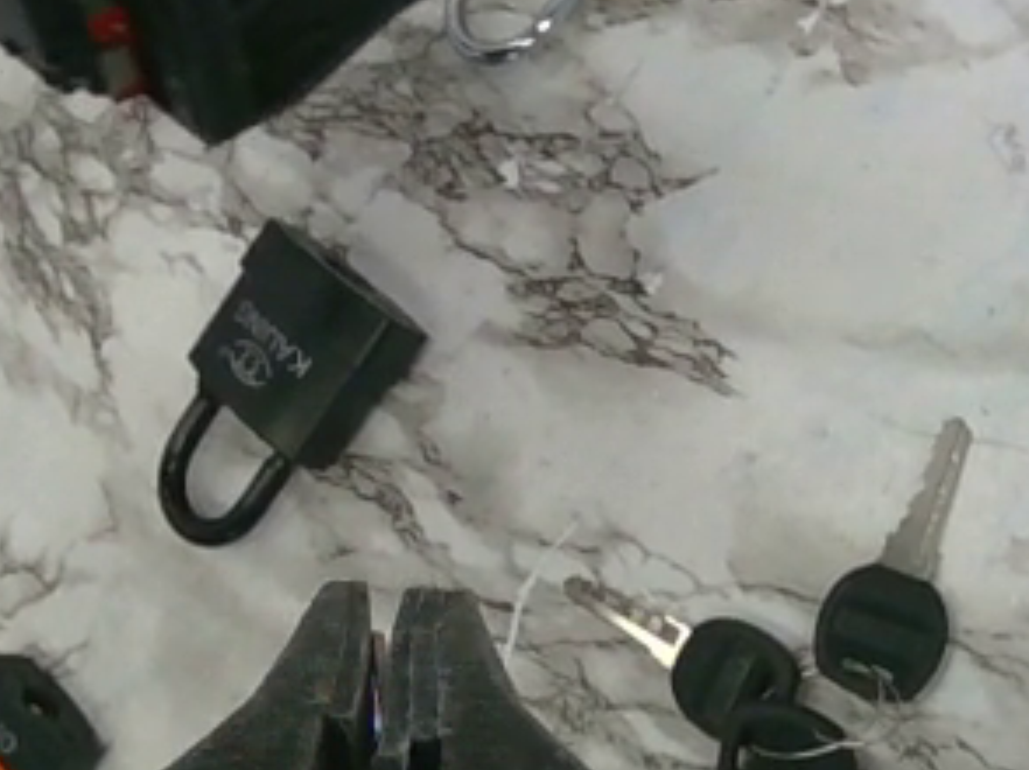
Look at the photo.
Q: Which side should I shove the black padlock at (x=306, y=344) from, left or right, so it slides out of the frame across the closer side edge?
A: right
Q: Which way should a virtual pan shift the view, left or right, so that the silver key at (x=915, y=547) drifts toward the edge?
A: left
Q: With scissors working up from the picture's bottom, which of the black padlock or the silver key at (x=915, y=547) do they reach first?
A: the silver key
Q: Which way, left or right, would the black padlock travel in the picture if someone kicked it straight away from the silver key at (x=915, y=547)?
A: left
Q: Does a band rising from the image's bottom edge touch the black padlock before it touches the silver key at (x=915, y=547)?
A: no
